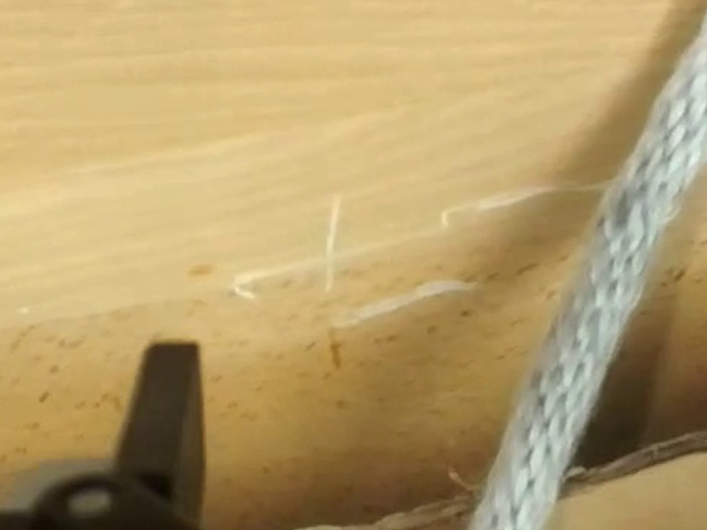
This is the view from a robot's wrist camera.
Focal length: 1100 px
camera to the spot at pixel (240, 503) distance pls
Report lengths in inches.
13.1 inches

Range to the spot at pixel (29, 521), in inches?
4.3 inches

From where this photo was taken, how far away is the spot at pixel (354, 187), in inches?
11.7 inches

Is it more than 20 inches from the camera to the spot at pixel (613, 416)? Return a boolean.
false

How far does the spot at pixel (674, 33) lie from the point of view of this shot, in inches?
11.2 inches

